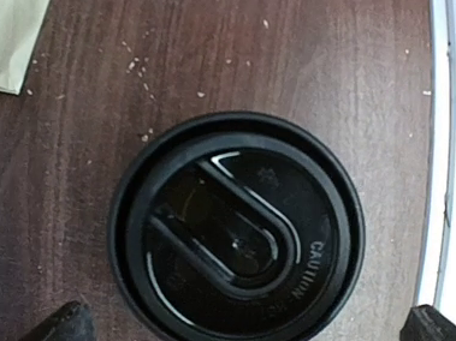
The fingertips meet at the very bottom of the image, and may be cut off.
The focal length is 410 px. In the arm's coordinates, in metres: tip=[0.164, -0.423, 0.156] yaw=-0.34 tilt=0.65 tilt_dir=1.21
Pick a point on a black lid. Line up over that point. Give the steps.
Black lid: at (236, 225)
Spot straight below the gripper: (248, 309)
Error right in the picture ≈ -0.004 m
Error up in the picture ≈ 0.027 m
Picture right, in the arm's axes = (cos(yaw), sin(yaw)) = (cos(-0.34), sin(-0.34)) = (0.943, -0.333)
Picture up, in the arm's axes = (-sin(yaw), cos(yaw)) = (0.333, 0.943)
Move = error right × picture right + error up × picture up = -0.004 × (0.943, -0.333) + 0.027 × (0.333, 0.943) = (0.005, 0.027) m
Target = tip + move = (0.164, -0.423) + (0.005, 0.027) = (0.169, -0.396) m
Length of the move = √(0.005² + 0.027²) = 0.027 m
Lined up to begin with (within 0.02 m)? 0.027 ≥ 0.02, so no
